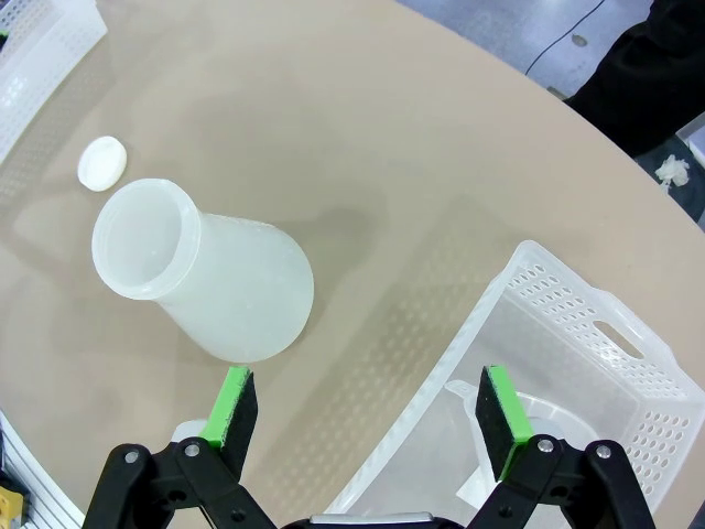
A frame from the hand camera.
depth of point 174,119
I'd say 13.1 inches.
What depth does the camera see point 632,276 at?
11.7 inches.
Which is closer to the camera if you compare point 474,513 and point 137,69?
Point 474,513 sits closer.
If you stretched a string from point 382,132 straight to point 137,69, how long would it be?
10.9 inches
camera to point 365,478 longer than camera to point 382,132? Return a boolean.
False
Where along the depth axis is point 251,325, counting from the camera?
The depth is 9.2 inches.
